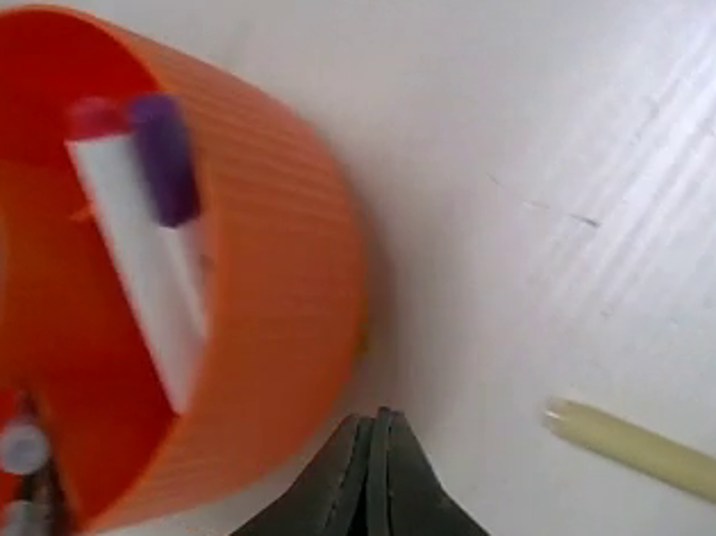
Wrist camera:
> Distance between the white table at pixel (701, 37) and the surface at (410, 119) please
Around 9 centimetres
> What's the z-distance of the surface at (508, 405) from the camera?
Around 27 centimetres
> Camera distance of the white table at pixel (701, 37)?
Around 25 centimetres
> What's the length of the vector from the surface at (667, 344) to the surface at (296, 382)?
Around 11 centimetres
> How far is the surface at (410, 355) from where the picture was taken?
Around 29 centimetres
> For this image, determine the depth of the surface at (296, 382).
Around 25 centimetres
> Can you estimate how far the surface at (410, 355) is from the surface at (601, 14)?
Around 12 centimetres
